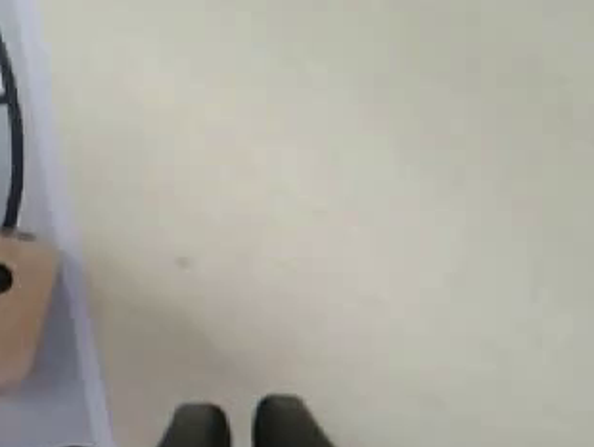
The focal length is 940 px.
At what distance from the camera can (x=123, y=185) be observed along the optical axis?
0.203 m

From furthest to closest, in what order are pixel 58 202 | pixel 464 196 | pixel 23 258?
pixel 464 196 → pixel 58 202 → pixel 23 258

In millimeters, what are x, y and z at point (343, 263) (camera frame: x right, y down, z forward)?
(11, 9, 216)

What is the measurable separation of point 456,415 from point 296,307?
0.047 meters

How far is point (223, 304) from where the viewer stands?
8.27 inches

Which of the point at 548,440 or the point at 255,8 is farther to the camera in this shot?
the point at 548,440

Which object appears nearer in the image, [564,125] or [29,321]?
[29,321]

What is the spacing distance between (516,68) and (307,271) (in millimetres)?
66

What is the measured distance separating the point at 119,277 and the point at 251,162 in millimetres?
39

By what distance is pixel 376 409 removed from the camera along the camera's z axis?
8.67 inches

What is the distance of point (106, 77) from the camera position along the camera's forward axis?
20.0cm

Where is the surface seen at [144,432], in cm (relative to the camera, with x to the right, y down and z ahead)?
(-3.4, 4.7, 20.8)

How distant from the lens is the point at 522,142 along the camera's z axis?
0.223m

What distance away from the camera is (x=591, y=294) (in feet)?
0.755

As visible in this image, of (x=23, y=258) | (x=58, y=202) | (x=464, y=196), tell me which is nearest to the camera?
(x=23, y=258)

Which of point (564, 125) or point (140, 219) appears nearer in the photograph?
point (140, 219)

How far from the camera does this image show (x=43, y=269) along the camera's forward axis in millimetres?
174

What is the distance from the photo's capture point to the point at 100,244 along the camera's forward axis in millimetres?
203

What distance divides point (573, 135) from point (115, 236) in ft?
0.352

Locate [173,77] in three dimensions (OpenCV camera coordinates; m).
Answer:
(-0.027, -0.031, 0.203)

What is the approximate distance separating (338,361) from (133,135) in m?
0.069

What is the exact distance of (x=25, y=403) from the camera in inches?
7.94

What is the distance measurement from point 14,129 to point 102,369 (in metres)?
0.056
